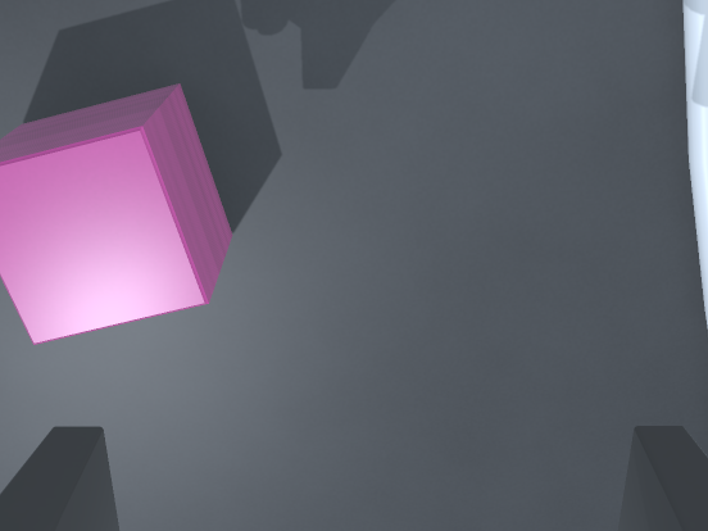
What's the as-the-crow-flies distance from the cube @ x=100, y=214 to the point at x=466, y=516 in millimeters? 122
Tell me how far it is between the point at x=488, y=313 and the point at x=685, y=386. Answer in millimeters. 52
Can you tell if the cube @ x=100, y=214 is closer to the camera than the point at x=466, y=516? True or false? true
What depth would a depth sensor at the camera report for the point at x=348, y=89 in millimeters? 166
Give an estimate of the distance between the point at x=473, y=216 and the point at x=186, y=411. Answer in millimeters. 81
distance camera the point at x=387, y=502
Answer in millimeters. 209
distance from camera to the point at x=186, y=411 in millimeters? 197
